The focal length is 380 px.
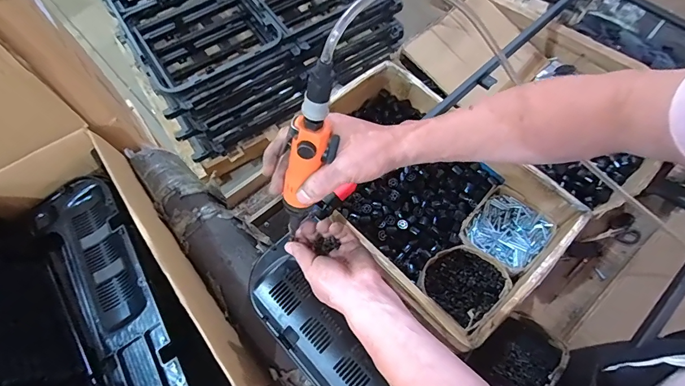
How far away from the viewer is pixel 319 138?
1.246 ft

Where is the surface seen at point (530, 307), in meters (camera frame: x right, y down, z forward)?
(0.400, 0.244, 0.814)

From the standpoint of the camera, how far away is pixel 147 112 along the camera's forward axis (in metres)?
1.879

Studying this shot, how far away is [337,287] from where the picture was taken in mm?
474

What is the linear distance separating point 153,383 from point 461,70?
856 mm

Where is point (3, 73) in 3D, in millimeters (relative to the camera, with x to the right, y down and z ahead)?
(-472, -167, 535)

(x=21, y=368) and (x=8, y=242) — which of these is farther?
(x=8, y=242)

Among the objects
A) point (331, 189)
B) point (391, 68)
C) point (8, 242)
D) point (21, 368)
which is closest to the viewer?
point (331, 189)

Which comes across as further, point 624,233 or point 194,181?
point 624,233

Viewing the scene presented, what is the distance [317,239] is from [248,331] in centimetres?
20.1

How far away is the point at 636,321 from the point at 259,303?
0.715m

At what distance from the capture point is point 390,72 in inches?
33.28

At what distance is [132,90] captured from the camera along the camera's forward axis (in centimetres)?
196.9

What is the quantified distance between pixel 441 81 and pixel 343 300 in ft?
2.061

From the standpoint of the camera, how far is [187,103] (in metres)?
1.368

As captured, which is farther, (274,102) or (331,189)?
(274,102)

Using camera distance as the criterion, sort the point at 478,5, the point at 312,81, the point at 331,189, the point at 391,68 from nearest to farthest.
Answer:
the point at 312,81 → the point at 331,189 → the point at 391,68 → the point at 478,5

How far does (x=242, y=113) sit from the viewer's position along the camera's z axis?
1609 millimetres

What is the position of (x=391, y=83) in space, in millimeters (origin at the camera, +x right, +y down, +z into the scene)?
(114, -252, 889)

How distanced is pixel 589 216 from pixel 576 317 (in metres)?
0.257

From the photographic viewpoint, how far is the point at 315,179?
40.9 cm

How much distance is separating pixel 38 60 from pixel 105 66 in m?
1.748

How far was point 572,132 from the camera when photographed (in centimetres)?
39.5
